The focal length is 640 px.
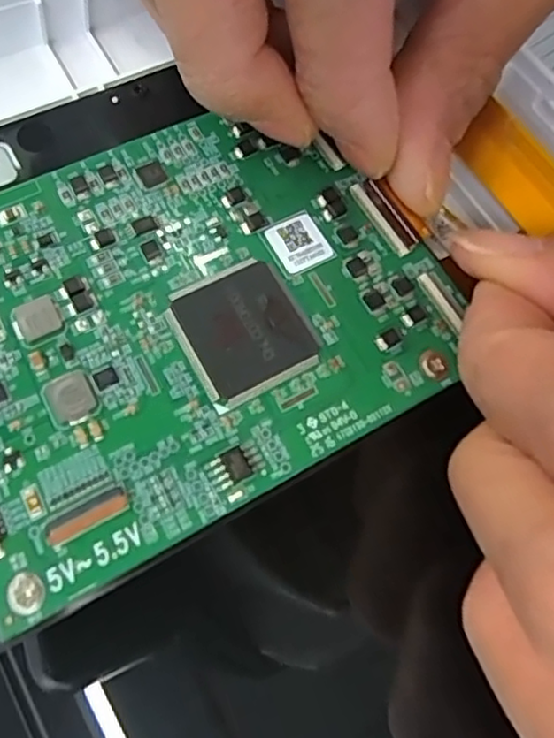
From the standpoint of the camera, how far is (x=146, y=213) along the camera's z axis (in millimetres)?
117

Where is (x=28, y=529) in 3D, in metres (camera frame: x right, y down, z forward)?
(-0.038, 0.024, 0.098)

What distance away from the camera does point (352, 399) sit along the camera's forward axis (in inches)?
4.55

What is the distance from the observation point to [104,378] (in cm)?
10.6

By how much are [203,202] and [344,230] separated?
28mm

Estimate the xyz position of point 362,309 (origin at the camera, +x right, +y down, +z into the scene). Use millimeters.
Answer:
(15, -12, 121)

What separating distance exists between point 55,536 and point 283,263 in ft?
0.20

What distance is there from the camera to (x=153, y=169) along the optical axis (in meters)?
0.12

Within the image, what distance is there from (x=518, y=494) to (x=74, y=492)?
6.2cm

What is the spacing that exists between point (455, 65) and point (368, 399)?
63 millimetres

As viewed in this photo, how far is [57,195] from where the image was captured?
4.47 inches

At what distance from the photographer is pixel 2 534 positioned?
0.10m

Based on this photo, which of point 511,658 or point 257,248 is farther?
point 257,248

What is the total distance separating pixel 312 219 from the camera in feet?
0.41

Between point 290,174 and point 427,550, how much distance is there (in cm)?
7.4

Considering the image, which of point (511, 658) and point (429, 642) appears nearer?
point (511, 658)

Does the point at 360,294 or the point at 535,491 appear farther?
the point at 360,294

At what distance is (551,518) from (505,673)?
0.080 ft

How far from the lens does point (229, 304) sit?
0.11 m

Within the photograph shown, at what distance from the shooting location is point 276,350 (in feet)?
0.37

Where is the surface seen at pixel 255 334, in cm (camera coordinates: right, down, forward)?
(-0.4, -0.7, 11.3)
